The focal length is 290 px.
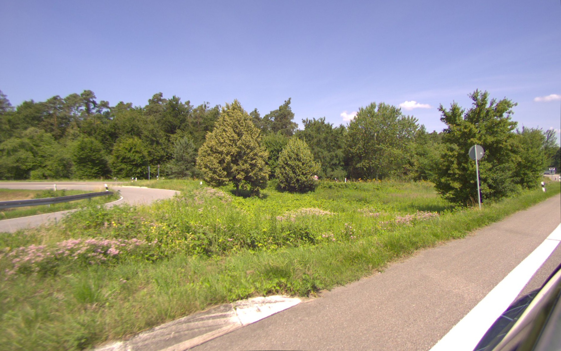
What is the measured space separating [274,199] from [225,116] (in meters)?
9.18

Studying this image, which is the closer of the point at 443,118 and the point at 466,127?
the point at 466,127

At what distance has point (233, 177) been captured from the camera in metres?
31.1

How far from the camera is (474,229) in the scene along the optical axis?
7.73 metres

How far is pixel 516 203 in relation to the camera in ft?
43.5

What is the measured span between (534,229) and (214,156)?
23.2 metres

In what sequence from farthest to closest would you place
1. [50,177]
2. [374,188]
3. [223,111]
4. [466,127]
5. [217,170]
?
[50,177]
[374,188]
[223,111]
[217,170]
[466,127]

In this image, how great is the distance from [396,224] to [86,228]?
882 cm

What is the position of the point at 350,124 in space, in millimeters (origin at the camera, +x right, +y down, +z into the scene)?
(15360, -9484, 60517)

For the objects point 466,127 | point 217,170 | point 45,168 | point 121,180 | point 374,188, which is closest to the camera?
point 466,127

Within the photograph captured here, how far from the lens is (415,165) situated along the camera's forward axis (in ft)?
212

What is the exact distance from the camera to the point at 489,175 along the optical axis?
1613cm

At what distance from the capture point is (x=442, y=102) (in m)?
17.3

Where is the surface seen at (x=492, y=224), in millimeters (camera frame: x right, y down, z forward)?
(6458, 1516, 8686)

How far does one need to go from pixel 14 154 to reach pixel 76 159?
525 inches

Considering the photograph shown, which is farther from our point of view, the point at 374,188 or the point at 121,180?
the point at 121,180

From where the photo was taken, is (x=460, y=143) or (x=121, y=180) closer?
(x=460, y=143)

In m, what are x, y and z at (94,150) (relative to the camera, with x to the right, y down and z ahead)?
(-34.61, -3.93, 55.16)

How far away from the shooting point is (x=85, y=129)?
7430 cm

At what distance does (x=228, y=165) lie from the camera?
27.0m

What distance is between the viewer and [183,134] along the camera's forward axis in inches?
2687

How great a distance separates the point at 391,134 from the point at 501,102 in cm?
3913

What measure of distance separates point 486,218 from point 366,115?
44.3 m
